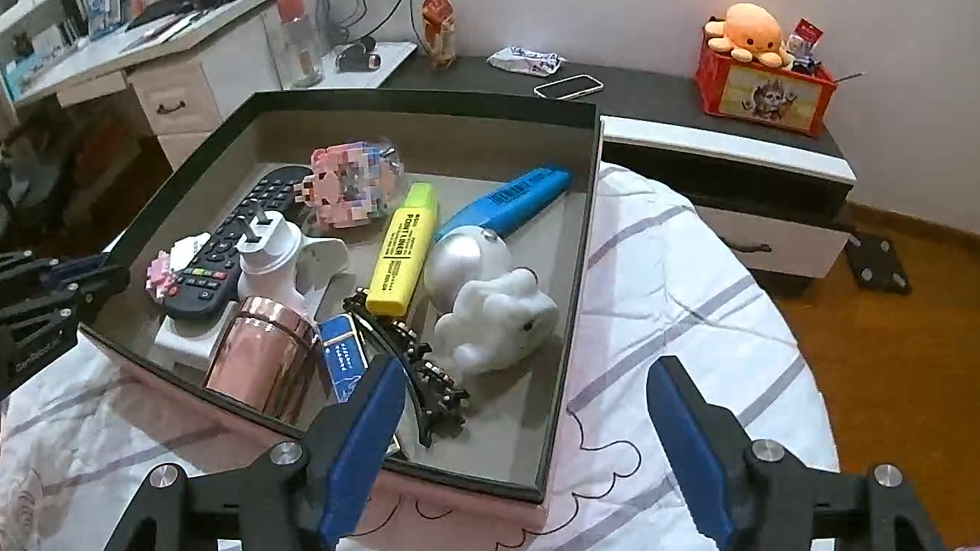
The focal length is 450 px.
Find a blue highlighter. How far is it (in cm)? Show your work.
Pixel: (510, 198)
Edges: (493, 191), (515, 231)
Size in pixels = √((515 − 493)² + (231 − 191)²) = 46 px
Real size ≈ 2.8 cm
Distance from the camera = focal length × real size ÷ size in pixels = 450 × 2.8 ÷ 46 = 27.4 cm
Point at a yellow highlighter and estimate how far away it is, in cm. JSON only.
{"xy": [401, 250], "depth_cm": 23.6}
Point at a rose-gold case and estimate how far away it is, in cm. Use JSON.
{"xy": [261, 355], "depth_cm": 17.2}
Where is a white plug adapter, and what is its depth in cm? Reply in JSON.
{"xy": [272, 252], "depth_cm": 19.7}
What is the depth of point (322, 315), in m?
0.232
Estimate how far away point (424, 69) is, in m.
1.144
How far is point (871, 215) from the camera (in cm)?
128.5
